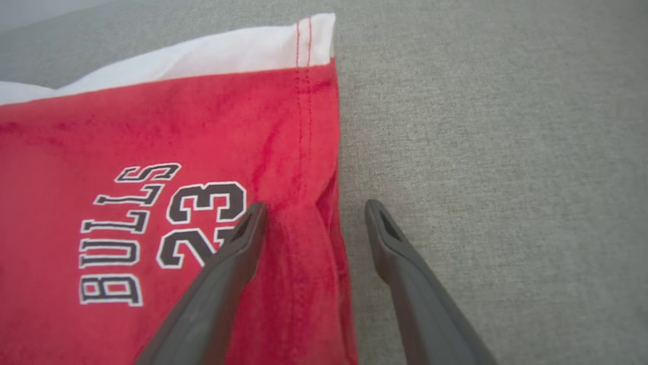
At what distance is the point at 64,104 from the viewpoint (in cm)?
12.9

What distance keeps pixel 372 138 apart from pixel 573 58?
0.120 meters

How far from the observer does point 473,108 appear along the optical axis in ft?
0.389

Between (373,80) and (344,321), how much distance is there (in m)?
0.118

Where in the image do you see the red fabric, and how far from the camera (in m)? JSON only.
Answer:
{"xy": [176, 136], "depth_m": 0.124}

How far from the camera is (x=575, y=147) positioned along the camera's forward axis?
0.349 ft

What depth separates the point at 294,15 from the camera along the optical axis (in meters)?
0.164

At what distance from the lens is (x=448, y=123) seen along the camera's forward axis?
11.7cm

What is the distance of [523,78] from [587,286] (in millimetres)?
101

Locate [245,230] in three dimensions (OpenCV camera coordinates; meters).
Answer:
(-0.029, 0.010, 0.088)

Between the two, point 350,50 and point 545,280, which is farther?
point 350,50

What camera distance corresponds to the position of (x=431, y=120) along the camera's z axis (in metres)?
0.119

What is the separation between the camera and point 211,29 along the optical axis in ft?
0.562

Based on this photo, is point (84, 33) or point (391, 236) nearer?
point (391, 236)

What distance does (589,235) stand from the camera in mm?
94

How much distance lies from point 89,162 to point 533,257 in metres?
0.210

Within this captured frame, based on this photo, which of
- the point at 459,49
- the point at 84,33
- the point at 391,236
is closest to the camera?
the point at 391,236

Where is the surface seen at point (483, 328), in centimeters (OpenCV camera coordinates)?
(5.7, 4.6, 8.8)
